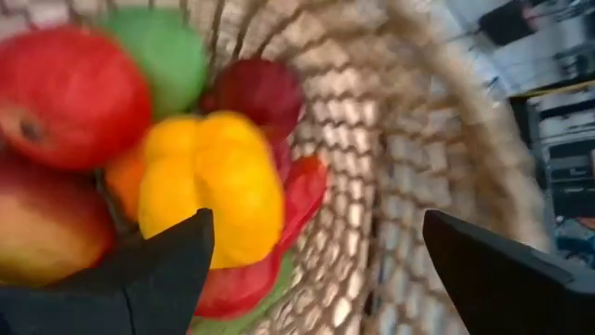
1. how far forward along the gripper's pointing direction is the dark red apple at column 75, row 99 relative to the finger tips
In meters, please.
0.065 meters
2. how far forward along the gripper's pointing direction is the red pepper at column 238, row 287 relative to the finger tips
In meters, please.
0.047 meters
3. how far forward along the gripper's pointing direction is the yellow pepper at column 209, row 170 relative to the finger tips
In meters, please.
0.045 meters
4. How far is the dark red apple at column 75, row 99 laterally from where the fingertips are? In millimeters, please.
Left 126 millimeters
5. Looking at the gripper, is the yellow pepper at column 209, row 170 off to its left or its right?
Left
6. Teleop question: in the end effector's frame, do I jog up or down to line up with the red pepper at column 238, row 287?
Down
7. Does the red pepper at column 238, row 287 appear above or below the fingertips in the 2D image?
Below
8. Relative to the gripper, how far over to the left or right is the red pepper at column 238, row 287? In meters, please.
Left 0.044 meters
